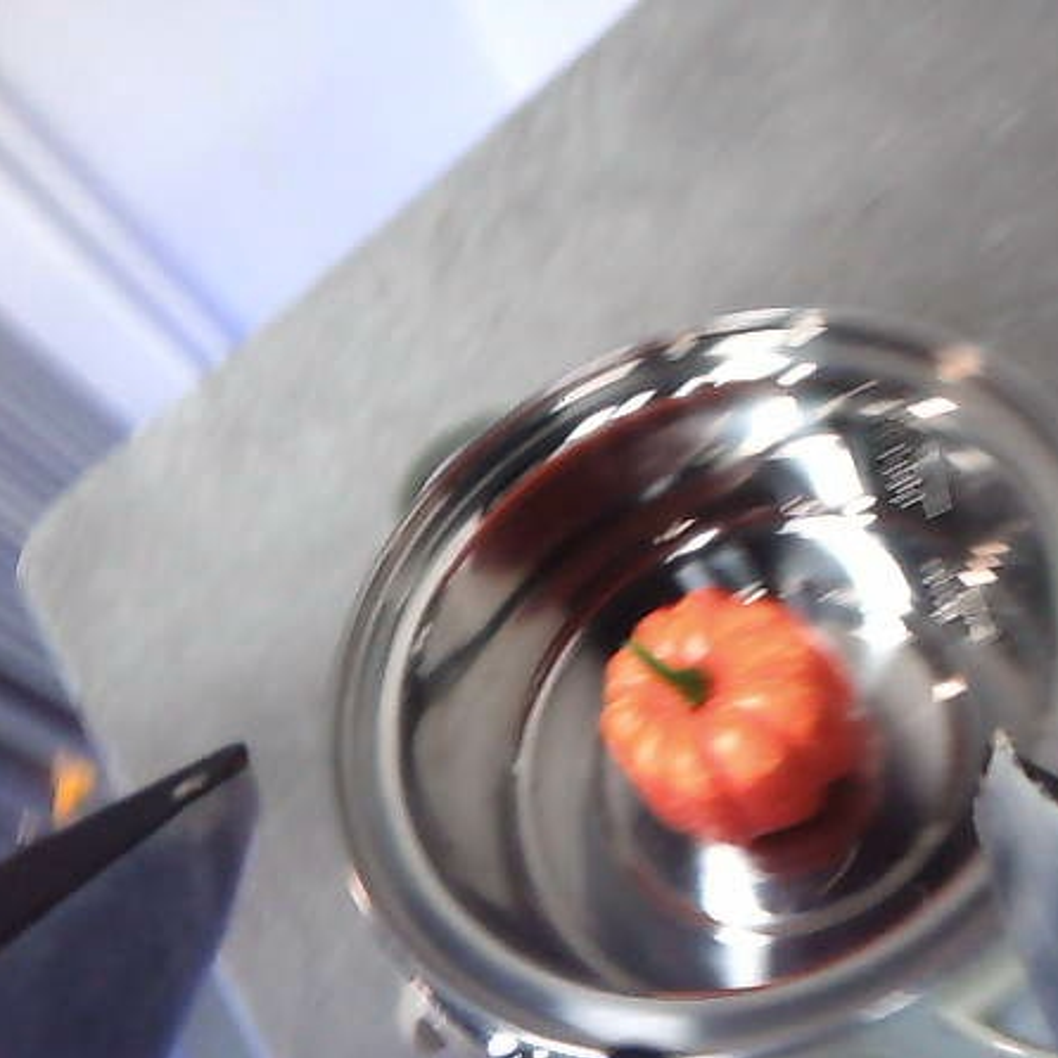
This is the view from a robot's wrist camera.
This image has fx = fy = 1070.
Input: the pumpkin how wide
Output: 3.2in
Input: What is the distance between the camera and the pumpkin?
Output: 12.3in
